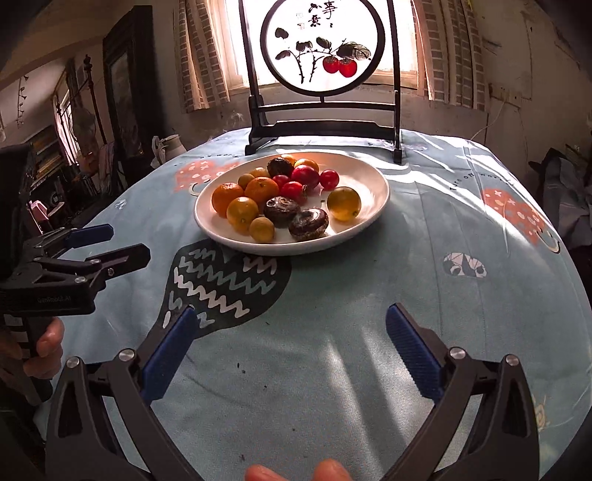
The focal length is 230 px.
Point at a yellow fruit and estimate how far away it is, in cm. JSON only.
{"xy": [344, 202], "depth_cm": 24.0}
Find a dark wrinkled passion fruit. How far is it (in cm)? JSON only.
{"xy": [280, 211], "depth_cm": 25.1}
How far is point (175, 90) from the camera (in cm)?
116.5
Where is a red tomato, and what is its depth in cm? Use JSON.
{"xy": [303, 174], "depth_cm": 30.0}
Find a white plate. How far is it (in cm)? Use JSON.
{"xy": [356, 174], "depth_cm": 33.4}
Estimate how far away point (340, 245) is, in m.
0.235
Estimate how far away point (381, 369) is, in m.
0.131
